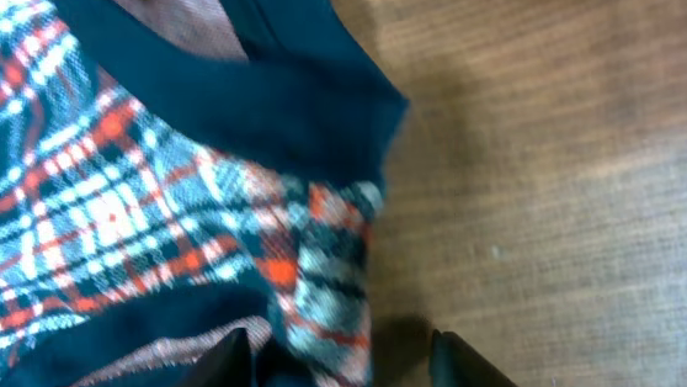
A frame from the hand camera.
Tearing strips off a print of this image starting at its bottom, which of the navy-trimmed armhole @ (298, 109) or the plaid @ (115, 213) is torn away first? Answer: The plaid
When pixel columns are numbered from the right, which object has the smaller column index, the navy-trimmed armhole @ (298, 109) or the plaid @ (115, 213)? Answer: The navy-trimmed armhole
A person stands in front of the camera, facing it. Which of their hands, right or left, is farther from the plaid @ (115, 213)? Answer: Left
